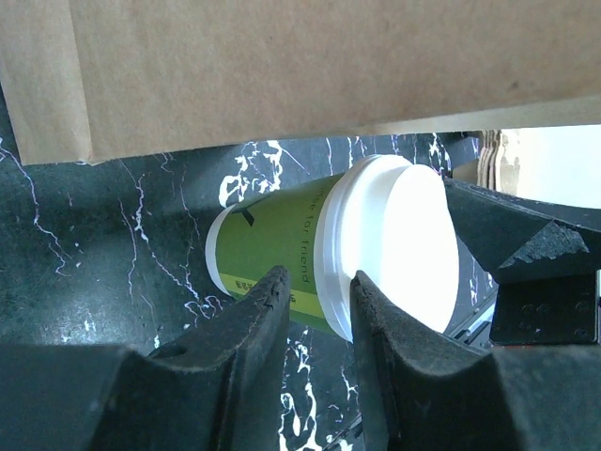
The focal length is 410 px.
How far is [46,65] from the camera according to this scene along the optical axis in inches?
5.50

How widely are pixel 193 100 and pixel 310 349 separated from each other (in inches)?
9.62

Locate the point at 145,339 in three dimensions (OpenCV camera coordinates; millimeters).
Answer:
(-79, 59, 212)

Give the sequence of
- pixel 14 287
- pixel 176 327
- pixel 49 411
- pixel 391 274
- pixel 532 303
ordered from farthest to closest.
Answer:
pixel 176 327 → pixel 532 303 → pixel 14 287 → pixel 391 274 → pixel 49 411

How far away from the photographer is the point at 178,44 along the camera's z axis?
8.7 cm

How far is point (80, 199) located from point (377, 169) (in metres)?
0.135

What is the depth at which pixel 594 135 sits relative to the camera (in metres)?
0.572

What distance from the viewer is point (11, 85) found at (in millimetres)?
165

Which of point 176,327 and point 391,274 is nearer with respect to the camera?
point 391,274

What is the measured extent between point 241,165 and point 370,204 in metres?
0.125

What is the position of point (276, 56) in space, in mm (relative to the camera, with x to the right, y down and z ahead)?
(-4, -28, 69)

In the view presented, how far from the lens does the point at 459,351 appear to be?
0.073 metres

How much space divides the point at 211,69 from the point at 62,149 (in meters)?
0.094

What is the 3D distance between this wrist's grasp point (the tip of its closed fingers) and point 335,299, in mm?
11

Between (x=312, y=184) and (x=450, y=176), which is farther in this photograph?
(x=450, y=176)

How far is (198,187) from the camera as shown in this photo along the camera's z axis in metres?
0.235

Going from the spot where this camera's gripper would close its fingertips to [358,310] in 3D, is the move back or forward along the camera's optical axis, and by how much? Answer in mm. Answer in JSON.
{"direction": "back", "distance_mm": 40}

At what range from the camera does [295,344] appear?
289 mm

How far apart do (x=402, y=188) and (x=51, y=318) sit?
0.526ft

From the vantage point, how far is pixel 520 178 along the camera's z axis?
0.489m

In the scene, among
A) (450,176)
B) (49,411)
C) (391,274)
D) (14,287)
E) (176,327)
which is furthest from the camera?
(450,176)

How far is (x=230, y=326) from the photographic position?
0.297 ft

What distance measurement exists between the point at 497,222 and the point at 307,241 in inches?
3.90

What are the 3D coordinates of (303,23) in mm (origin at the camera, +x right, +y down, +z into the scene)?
(1, -31, 63)

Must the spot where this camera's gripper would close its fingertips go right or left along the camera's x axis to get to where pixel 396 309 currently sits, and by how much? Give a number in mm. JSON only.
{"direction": "right", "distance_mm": 18}

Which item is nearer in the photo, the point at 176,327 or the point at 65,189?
the point at 65,189

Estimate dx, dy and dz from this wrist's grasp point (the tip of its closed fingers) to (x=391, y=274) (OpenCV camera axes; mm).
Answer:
(28, 0, 3)
